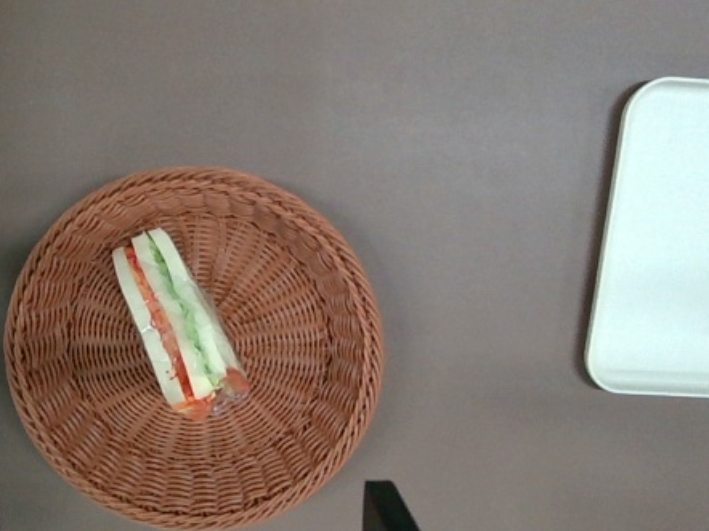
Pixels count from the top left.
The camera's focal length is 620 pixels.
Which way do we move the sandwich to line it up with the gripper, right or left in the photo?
right

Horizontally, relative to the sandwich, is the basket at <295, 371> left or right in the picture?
right

